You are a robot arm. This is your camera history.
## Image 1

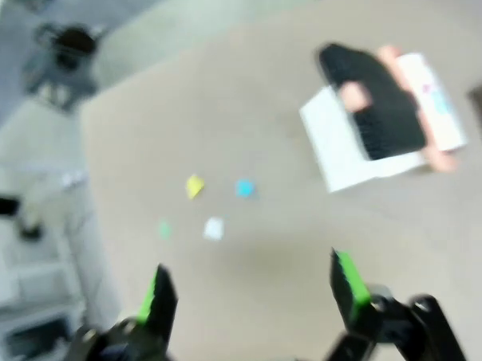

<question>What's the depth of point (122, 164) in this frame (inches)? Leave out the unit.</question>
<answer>15.8</answer>
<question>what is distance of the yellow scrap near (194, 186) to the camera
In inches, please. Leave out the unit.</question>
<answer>14.3</answer>
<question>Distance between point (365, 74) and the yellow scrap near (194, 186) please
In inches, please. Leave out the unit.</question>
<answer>10.0</answer>
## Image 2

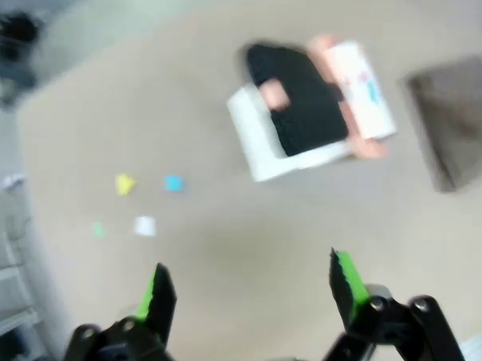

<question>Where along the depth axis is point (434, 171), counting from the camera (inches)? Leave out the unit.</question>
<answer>12.1</answer>
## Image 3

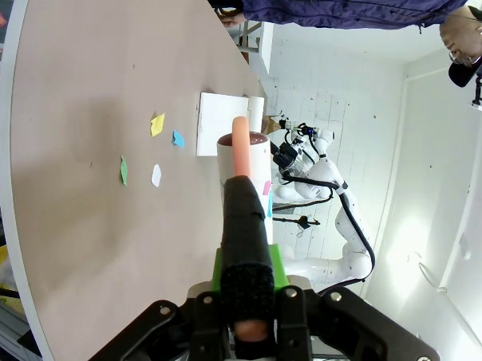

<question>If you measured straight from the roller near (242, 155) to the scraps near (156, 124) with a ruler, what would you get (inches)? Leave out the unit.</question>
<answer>5.9</answer>
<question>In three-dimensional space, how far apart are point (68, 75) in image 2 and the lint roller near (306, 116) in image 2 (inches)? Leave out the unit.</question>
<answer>15.0</answer>
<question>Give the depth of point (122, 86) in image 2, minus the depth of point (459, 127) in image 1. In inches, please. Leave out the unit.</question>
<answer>3.3</answer>
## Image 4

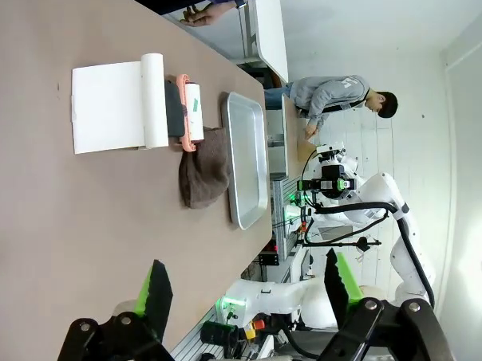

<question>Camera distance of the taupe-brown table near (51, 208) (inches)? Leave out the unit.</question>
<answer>10.5</answer>
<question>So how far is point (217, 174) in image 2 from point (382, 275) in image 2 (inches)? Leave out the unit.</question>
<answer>9.5</answer>
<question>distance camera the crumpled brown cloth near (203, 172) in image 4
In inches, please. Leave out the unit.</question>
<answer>21.8</answer>
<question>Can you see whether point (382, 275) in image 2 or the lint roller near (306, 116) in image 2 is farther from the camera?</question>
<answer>point (382, 275) in image 2</answer>
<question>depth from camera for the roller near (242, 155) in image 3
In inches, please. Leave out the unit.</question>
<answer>7.5</answer>
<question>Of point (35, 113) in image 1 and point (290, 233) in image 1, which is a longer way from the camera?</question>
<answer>point (35, 113) in image 1</answer>
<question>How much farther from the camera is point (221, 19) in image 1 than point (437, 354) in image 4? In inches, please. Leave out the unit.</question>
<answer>48.4</answer>
